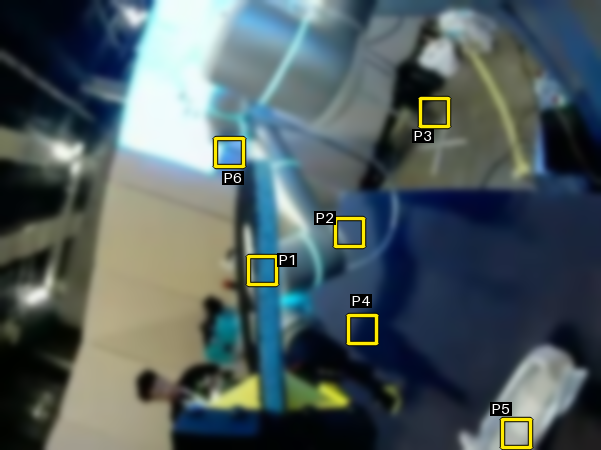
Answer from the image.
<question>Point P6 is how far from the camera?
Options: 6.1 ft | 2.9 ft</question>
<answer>6.1 ft</answer>
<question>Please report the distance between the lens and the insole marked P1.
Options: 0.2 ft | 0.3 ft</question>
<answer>0.3 ft</answer>
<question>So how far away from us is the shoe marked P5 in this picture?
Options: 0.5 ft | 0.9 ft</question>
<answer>0.9 ft</answer>
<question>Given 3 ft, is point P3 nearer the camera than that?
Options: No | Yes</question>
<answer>No</answer>
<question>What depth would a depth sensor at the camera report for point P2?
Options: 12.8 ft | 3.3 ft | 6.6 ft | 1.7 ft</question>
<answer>3.3 ft</answer>
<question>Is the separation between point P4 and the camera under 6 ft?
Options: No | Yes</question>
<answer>Yes</answer>
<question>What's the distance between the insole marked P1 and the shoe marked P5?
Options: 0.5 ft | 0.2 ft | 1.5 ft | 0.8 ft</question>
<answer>1.5 ft</answer>
